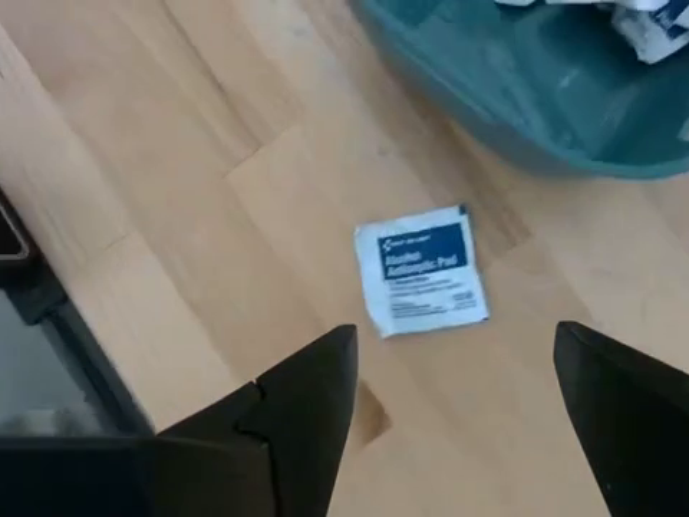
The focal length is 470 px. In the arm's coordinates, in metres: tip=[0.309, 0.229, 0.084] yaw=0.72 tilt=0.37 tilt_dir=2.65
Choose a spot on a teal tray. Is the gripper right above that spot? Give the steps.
Teal tray: pixel (579, 99)
Spot straight below the gripper: (463, 305)
Gap right in the picture ≈ 0.045 m
Gap up in the picture ≈ 0.083 m
Picture right, in the arm's axes = (cos(yaw), sin(yaw)) = (cos(0.72), sin(0.72)) = (0.752, 0.659)
Picture up, in the arm's axes = (-sin(yaw), cos(yaw)) = (-0.659, 0.752)
Move = gap right × picture right + gap up × picture up = 0.045 × (0.752, 0.659) + 0.083 × (-0.659, 0.752) = (-0.021, 0.092) m
Target = tip + move = (0.309, 0.229) + (-0.021, 0.092) = (0.288, 0.321) m
Length of the move = √((-0.021)² + 0.092²) = 0.094 m
Lined up (within 0.02 m)? 0.094 ≥ 0.02, so no
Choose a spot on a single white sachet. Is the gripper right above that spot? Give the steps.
Single white sachet: pixel (419, 270)
Spot straight below the gripper: (463, 305)
Gap right in the picture ≈ -0.018 m
Gap up in the picture ≈ 0.014 m
Picture right, in the arm's axes = (cos(yaw), sin(yaw)) = (cos(0.72), sin(0.72)) = (0.752, 0.659)
Picture up, in the arm's axes = (-sin(yaw), cos(yaw)) = (-0.659, 0.752)
Move = gap right × picture right + gap up × picture up = -0.018 × (0.752, 0.659) + 0.014 × (-0.659, 0.752) = (-0.023, -0.001) m
Target = tip + move = (0.309, 0.229) + (-0.023, -0.001) = (0.286, 0.228) m
Length of the move = √((-0.023)² + (-0.001)²) = 0.023 m
Lined up (within 0.02 m)? 0.023 ≥ 0.02, so no
